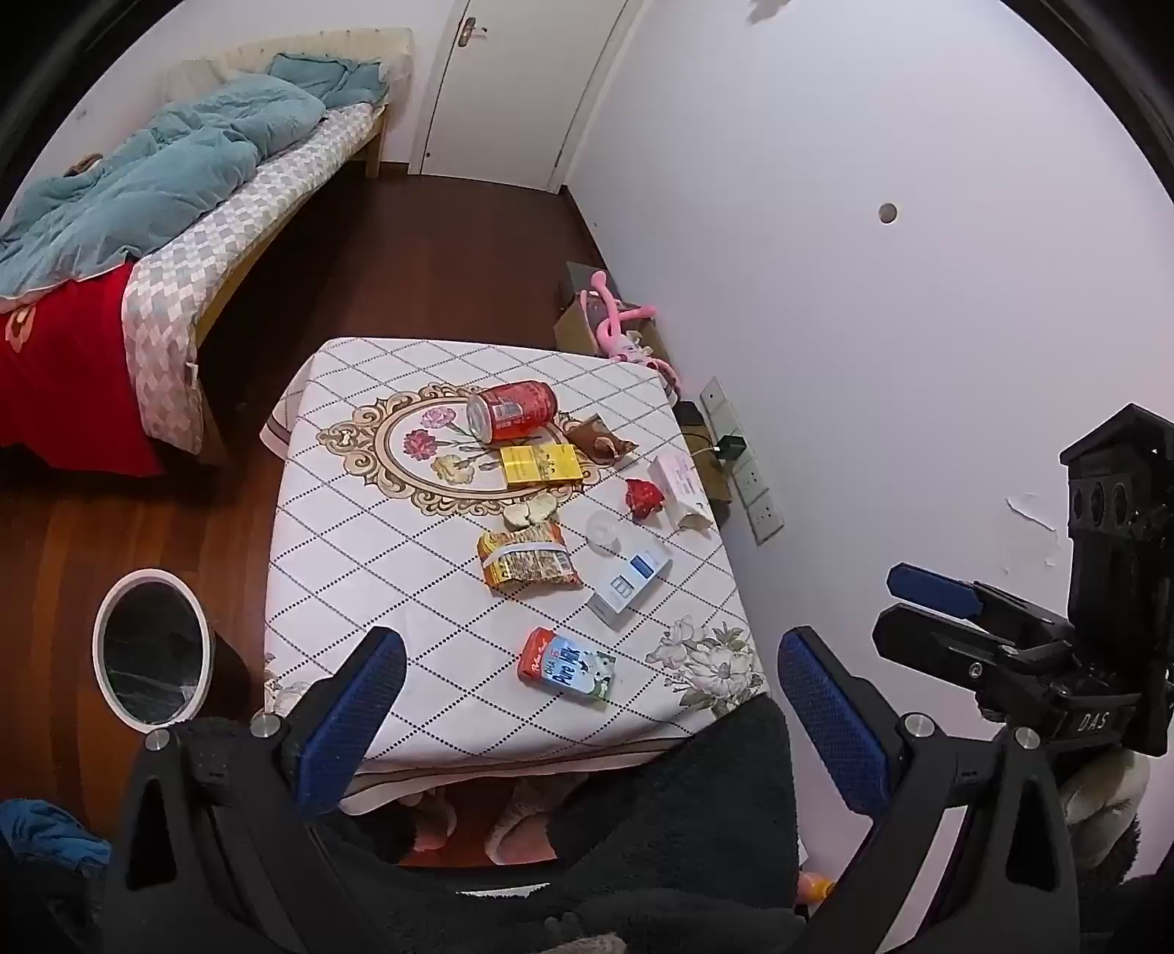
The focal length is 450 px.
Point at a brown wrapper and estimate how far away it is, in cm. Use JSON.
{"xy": [599, 437], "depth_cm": 58.1}
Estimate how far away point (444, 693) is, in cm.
37.6
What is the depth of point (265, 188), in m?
0.681
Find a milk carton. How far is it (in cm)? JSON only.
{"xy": [567, 665], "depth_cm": 40.1}
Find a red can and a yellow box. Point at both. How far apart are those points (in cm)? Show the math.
Red can: pixel (513, 411), depth ≈ 52.2 cm
Yellow box: pixel (542, 465), depth ≈ 54.4 cm
Offset in the image plane ≈ 7.1 cm
Depth offset = 54.4 − 52.2 = 2.2 cm
Distance = √(offset in the image plane² + depth offset²) = √(7.1² + 2.2²) = 7.4 cm
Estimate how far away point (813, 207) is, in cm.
73.1
